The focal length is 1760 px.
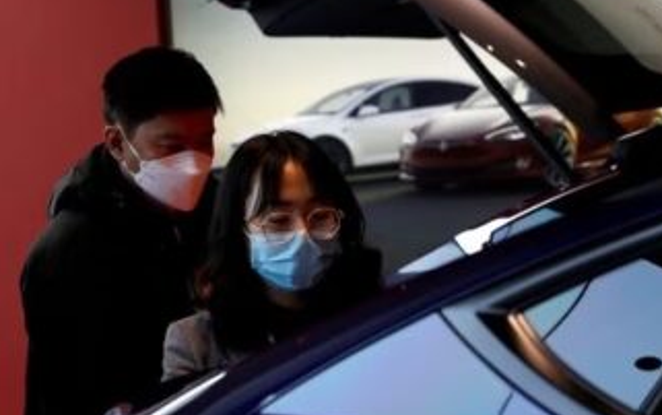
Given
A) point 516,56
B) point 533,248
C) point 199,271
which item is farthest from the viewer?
point 199,271

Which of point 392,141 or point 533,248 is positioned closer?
point 533,248

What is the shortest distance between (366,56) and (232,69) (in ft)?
1.23

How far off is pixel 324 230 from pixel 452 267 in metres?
1.02

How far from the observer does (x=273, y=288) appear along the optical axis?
2836mm

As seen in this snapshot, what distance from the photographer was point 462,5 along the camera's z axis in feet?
7.87

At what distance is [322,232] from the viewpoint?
2826 millimetres

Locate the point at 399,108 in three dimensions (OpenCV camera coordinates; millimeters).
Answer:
(184, -268, 4773)

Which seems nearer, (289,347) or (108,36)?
(289,347)

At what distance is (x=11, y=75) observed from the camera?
4971mm

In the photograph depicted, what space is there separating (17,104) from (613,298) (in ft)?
10.3

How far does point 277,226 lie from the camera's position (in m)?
2.82

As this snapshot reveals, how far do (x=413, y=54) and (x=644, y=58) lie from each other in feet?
7.05

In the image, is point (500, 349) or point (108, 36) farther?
point (108, 36)

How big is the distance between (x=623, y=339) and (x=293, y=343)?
19.5 inches

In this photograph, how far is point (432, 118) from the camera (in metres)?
4.76

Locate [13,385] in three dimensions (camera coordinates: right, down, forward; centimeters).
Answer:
(-91, 51, 506)

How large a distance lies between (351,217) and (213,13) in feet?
6.83

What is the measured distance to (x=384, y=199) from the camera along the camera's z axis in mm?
4818

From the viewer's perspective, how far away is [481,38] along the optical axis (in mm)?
2391

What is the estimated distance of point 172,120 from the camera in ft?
10.8

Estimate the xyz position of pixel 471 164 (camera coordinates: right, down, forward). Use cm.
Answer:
(38, -12, 474)

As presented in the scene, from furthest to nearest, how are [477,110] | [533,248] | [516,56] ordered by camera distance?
[477,110]
[516,56]
[533,248]
